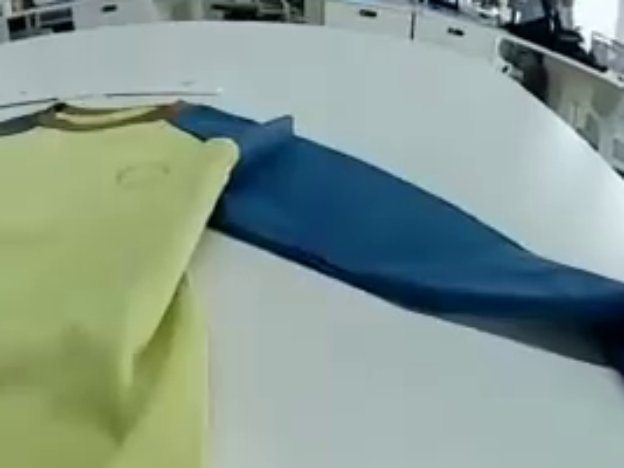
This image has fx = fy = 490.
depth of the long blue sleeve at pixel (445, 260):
249 millimeters
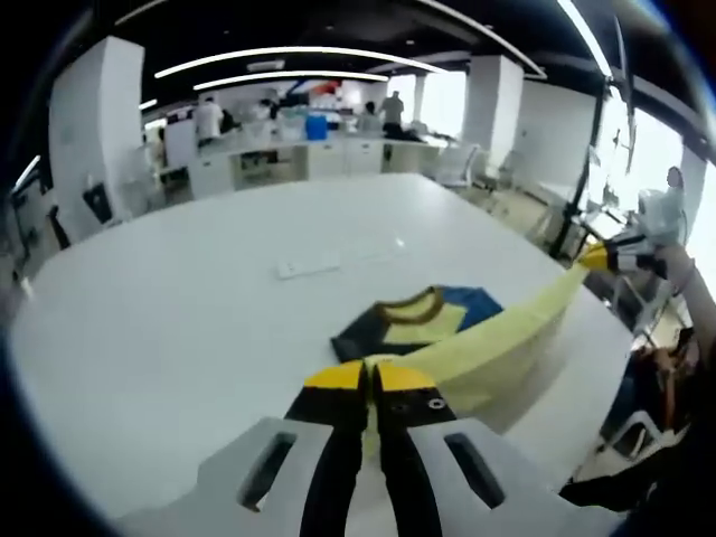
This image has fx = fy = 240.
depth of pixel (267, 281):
437 millimeters
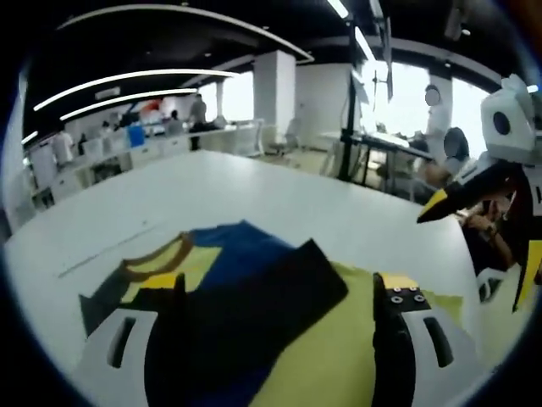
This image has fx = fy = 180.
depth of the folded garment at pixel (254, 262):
224 millimeters
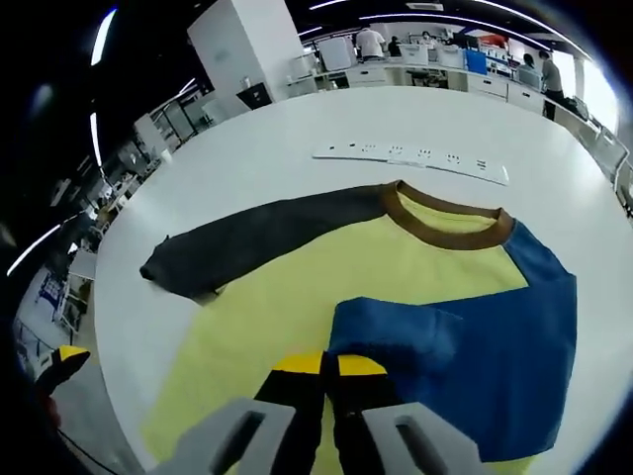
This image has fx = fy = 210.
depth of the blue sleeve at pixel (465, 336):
112 millimeters
